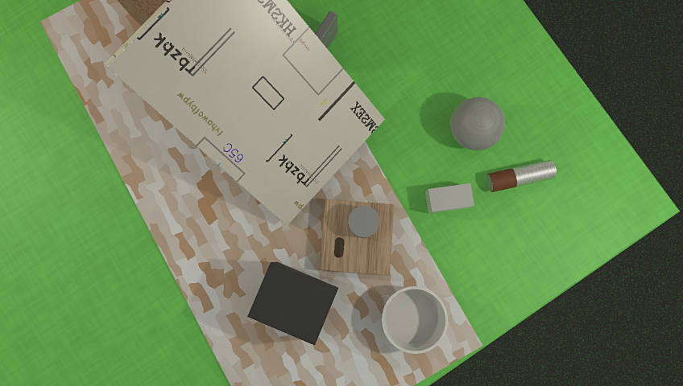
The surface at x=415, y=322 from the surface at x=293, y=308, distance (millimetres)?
139 mm
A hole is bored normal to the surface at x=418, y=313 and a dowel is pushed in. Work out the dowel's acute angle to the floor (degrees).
90°
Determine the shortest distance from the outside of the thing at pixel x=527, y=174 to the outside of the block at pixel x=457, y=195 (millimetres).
24 mm
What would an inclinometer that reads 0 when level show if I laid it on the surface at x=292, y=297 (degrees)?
0°
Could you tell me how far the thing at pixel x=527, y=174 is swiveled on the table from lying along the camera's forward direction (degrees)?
82°
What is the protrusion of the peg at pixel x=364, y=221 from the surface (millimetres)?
24 mm
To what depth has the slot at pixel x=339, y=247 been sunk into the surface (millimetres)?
15 mm
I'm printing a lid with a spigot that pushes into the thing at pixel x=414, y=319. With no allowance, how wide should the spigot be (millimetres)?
62 mm
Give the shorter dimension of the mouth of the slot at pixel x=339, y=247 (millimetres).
10 mm
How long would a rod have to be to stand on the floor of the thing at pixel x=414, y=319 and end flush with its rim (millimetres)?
30 mm
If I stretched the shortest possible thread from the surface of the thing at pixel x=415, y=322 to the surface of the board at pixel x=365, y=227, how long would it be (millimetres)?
18 mm
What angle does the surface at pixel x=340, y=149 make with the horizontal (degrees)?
39°
